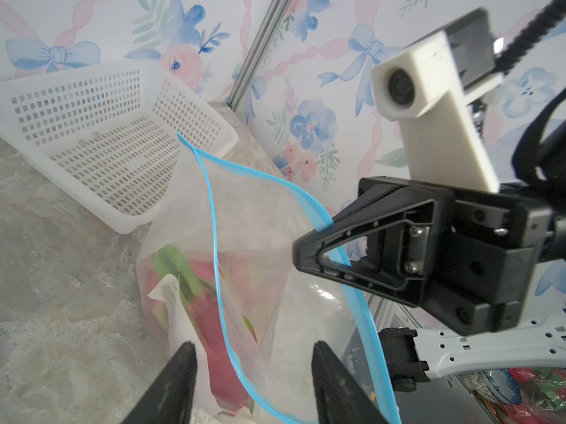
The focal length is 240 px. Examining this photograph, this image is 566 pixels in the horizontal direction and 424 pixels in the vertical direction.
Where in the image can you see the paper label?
[171, 297]

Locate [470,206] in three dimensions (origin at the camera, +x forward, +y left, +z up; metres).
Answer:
(0.134, -0.095, 0.002)

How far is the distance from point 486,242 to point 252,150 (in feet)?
2.152

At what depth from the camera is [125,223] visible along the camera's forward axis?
0.288 metres

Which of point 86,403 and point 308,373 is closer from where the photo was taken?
point 308,373

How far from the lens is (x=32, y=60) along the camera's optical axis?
1.212 ft

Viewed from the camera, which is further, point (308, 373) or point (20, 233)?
point (20, 233)

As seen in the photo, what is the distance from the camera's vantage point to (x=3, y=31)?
32.3cm

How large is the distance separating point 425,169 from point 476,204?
39 mm

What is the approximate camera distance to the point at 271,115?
0.781m

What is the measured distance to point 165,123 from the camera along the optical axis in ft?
1.790

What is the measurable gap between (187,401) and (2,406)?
31.6cm

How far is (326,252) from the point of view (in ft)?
0.495

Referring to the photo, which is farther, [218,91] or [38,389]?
[218,91]

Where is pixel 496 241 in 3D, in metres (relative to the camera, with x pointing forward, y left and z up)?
(0.129, -0.103, -0.013)

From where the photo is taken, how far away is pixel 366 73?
2.026 feet

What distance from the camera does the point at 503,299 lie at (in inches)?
5.06

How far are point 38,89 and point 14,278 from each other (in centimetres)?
25.4
